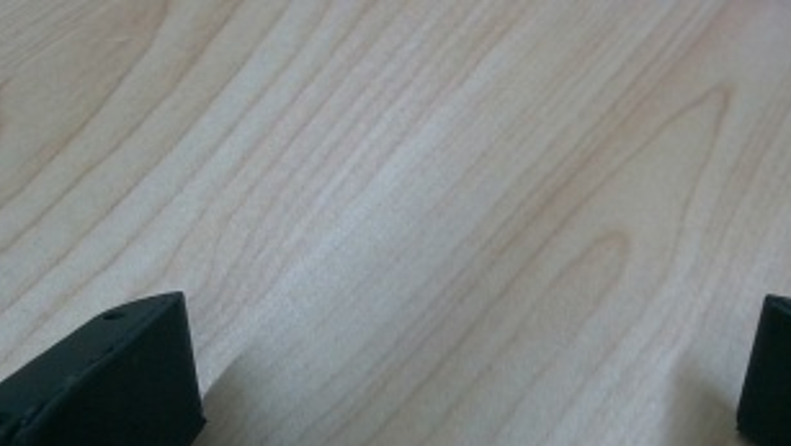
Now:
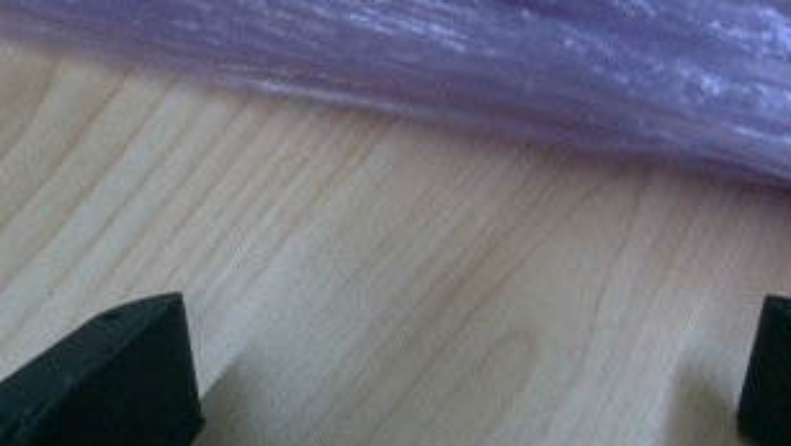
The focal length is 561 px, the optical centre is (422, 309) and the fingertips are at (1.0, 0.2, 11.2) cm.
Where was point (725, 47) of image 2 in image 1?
out of view
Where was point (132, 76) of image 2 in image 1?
[243, 5]
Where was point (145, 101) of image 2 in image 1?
[257, 28]
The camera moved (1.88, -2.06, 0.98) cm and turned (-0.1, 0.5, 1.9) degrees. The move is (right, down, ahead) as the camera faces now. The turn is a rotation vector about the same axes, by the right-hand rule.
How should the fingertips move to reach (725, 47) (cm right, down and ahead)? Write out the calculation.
Match in image 1: out of view, so can't triangulate
Estimated depth: about 12.2 cm
Right of the camera: about 6.7 cm
Down from the camera: about -5.8 cm
From the fingertips = (right, down, depth) - fingertips = (6.7, -5.8, 12.2) - (1.0, 0.2, 11.2) = (5.7, -6.0, 1.0) cm
Would the fingertips close on that exact spot? no
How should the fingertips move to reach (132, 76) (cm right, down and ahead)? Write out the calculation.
Match in image 1: (243, 5)
Lens distortion: small
With the camera's turn undone = (243, 5) rotated by (0.1, -0.5, -1.9) degrees = (227, 9)
Parallax in x = 227 - 132 = 95 px
Pixels from centre = 227 - 422 = -195 px
Depth = (focal length * move right - pixels from centre * move ahead) / parallax = (561 * 1.88 - (-195) * 0.98) / 95 = (1054.68 - (-191.1)) / 95 = 1245.78 / 95 = 13.1 cm
Right of the camera = (x - centre x) * depth / focal length = (132 - 422) * 13.1 / 561 = -6.8 cm
Down from the camera = (y - centre y) * depth / focal length = (76 - 309) * 13.1 / 561 = -5.4 cm
From the fingertips = (right, down, depth) - fingertips = (-6.8, -5.4, 13.1) - (1.0, 0.2, 11.2) = (-7.8, -5.6, 1.9) cm
Would the fingertips close on that exact spot? no
